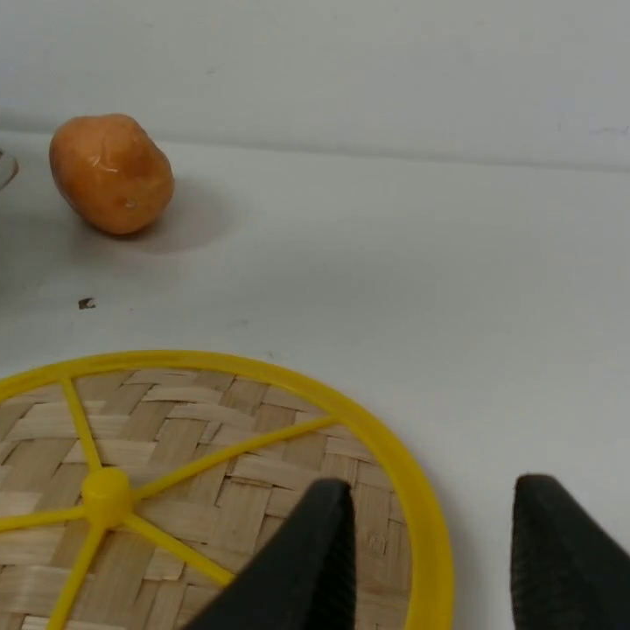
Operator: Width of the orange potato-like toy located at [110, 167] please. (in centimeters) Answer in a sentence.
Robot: From the image, the width of the orange potato-like toy located at [110, 167] is estimated at 6.9 cm.
